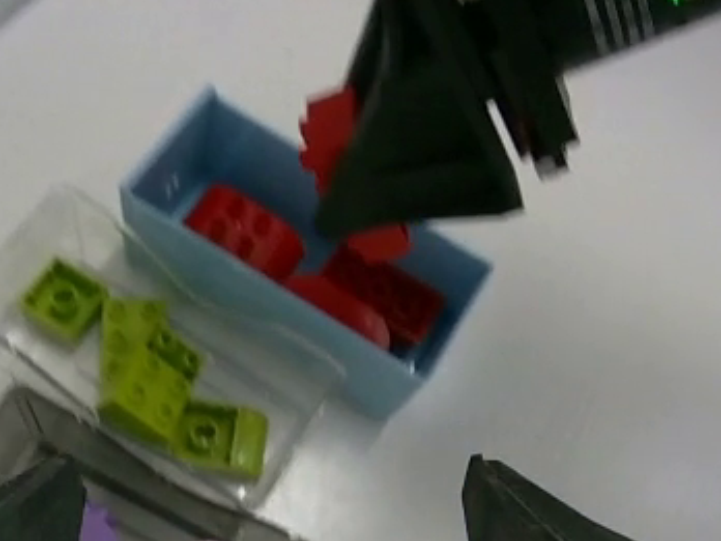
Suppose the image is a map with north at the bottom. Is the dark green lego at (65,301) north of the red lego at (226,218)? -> Yes
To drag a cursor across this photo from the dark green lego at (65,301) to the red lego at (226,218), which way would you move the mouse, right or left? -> Right
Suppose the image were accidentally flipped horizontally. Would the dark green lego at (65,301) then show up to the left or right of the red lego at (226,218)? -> Right
